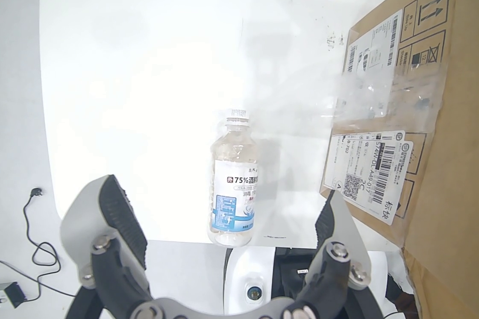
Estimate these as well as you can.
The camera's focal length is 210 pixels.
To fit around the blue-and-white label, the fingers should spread two inches.
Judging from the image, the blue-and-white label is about three inches long.
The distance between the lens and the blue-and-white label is ten inches.
